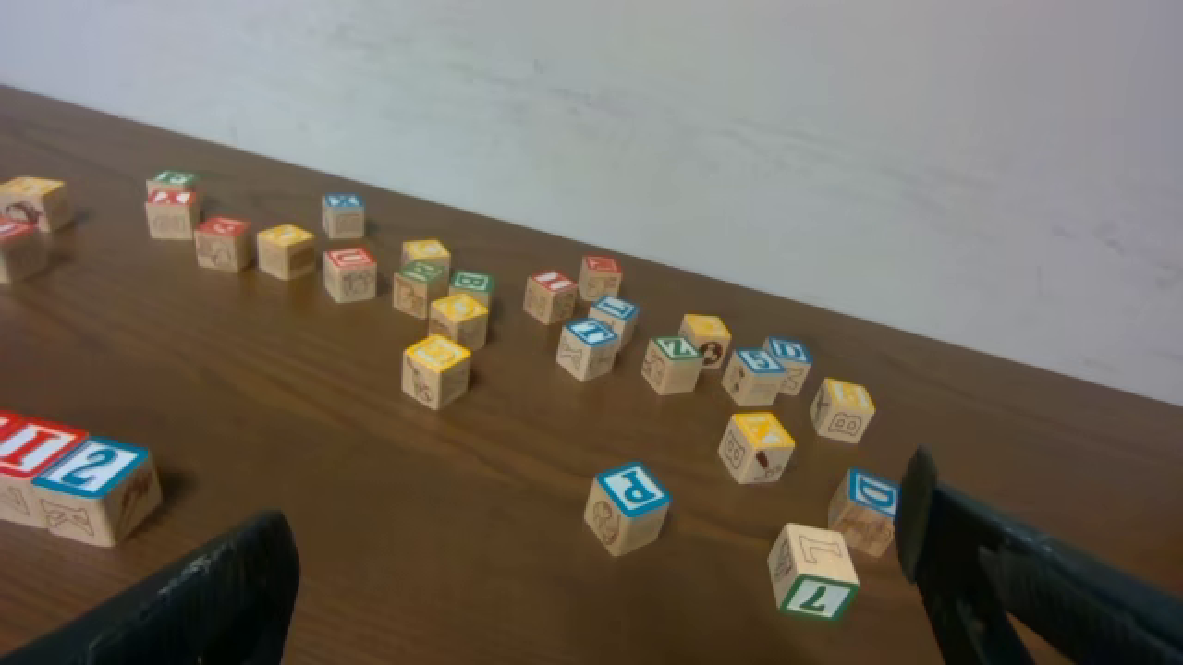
If the image were spun a whole turn in its own plane, would the blue-faced cube near <97, 492> lie to the right or left of the block near <625, 508>?

Left

If I nudge the blue-faced cube near <97, 492> away from the block near <625, 508>, which way does it travel in the photo, right or left?

Left

